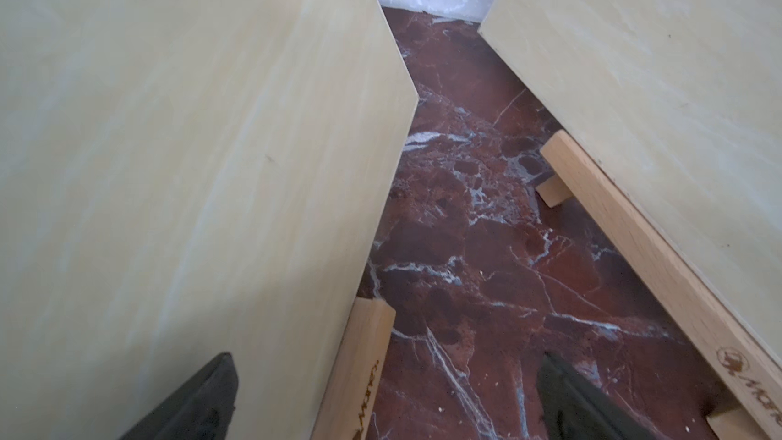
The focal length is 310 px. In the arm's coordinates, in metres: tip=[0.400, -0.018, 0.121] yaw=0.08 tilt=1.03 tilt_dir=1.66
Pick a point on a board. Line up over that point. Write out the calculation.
Board: pixel (182, 92)
Where the gripper would land: (390, 384)
Error right in the image ≈ -0.056 m
Error up in the image ≈ 0.061 m
Image right, in the arm's axes = (cos(yaw), sin(yaw)) = (cos(0.08), sin(0.08)) = (0.997, 0.080)
Image up, in the arm's axes = (-sin(yaw), cos(yaw)) = (-0.080, 0.997)
Move = error right × image right + error up × image up = -0.056 × (0.997, 0.080) + 0.061 × (-0.080, 0.997) = (-0.061, 0.056) m
Target = tip + move = (0.400, -0.018) + (-0.061, 0.056) = (0.339, 0.038) m
Length of the move = √((-0.061)² + 0.056²) = 0.083 m
Lined up before the move (within 0.02 m)? 0.083 ≥ 0.02, so no
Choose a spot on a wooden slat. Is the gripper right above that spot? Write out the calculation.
Wooden slat: pixel (704, 321)
Where the gripper would land: (390, 384)
Error right in the image ≈ 0.155 m
Error up in the image ≈ 0.023 m
Image right, in the arm's axes = (cos(yaw), sin(yaw)) = (cos(0.08), sin(0.08)) = (0.997, 0.080)
Image up, in the arm's axes = (-sin(yaw), cos(yaw)) = (-0.080, 0.997)
Move = error right × image right + error up × image up = 0.155 × (0.997, 0.080) + 0.023 × (-0.080, 0.997) = (0.153, 0.035) m
Target = tip + move = (0.400, -0.018) + (0.153, 0.035) = (0.553, 0.017) m
Length of the move = √(0.153² + 0.035²) = 0.157 m
Lined up (within 0.02 m)? 0.157 ≥ 0.02, so no
